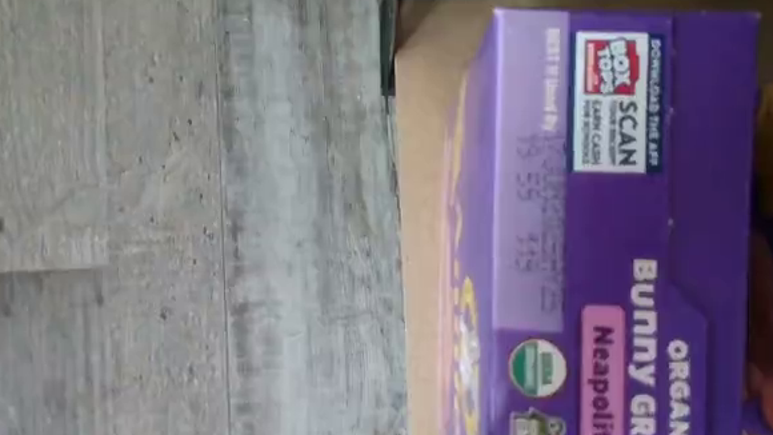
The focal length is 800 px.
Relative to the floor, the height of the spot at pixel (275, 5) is 0 millimetres.
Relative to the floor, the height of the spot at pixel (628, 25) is 276 millimetres.
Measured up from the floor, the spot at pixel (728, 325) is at 276 millimetres.
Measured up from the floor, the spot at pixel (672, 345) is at 276 millimetres.
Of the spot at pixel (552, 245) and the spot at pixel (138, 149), the spot at pixel (138, 149) is lower.
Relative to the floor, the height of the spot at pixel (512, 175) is 274 millimetres.
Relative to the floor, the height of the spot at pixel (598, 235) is 276 millimetres.
